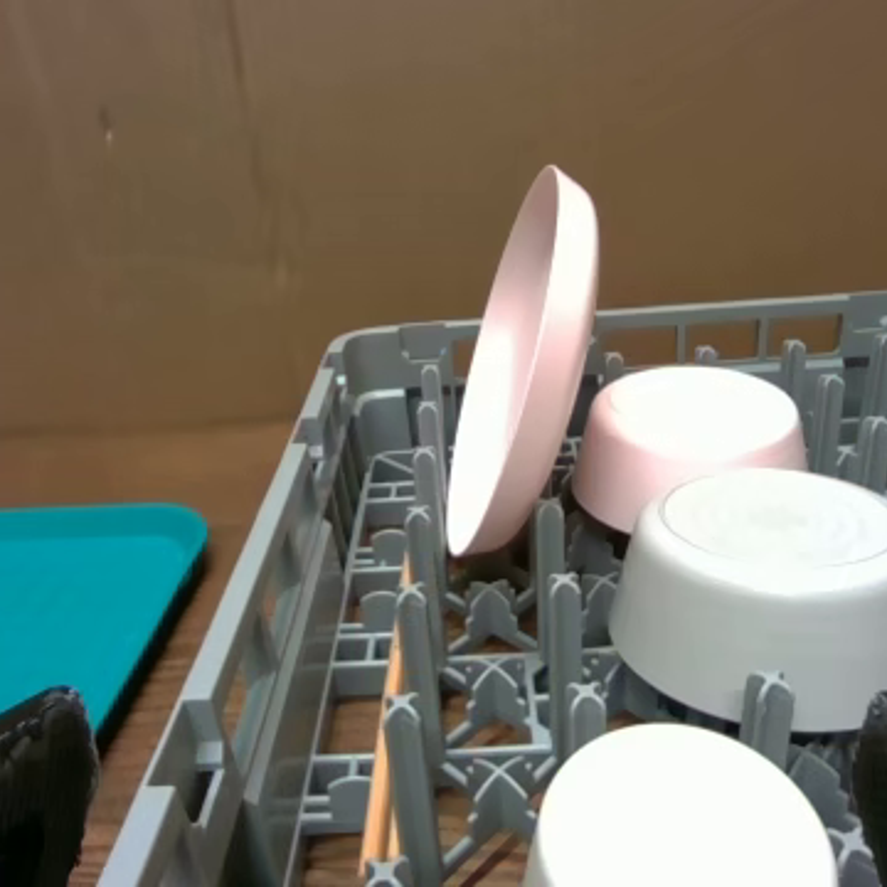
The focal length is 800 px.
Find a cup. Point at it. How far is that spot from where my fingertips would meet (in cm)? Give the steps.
Where the fingertips would meet: pixel (469, 734), depth ≈ 9.5 cm
Cup: pixel (676, 814), depth ≈ 15.7 cm
Forward = object depth - fingertip depth = 15.7 - 9.5 = 6.2 cm
Right of the fingertips ≈ 4.1 cm
Down from the fingertips ≈ 3.9 cm
Total distance = sqrt(forward^2 + right^2 + down^2) = sqrt(6.2^2 + 4.1^2 + 3.9^2) = 8.4 cm
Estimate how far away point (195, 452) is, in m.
0.603
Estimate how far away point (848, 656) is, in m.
0.243
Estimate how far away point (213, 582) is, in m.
0.449
